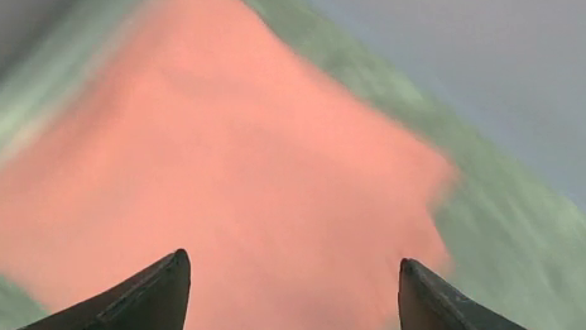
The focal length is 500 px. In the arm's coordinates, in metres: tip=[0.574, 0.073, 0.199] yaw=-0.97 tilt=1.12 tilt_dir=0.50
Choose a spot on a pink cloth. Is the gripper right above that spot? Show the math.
Pink cloth: pixel (211, 146)
Spot straight below the gripper: (248, 296)
Error right in the picture ≈ -0.028 m
Error up in the picture ≈ 0.098 m
Picture right, in the arm's axes = (cos(yaw), sin(yaw)) = (cos(-0.97), sin(-0.97)) = (0.565, -0.825)
Picture up, in the arm's axes = (-sin(yaw), cos(yaw)) = (0.825, 0.565)
Move = error right × picture right + error up × picture up = -0.028 × (0.565, -0.825) + 0.098 × (0.825, 0.565) = (0.065, 0.078) m
New position = tip + move = (0.574, 0.073) + (0.065, 0.078) = (0.639, 0.151) m
Length of the move = √(0.065² + 0.078²) = 0.102 m
Lined up (within 0.02 m)? 0.102 ≥ 0.02, so no
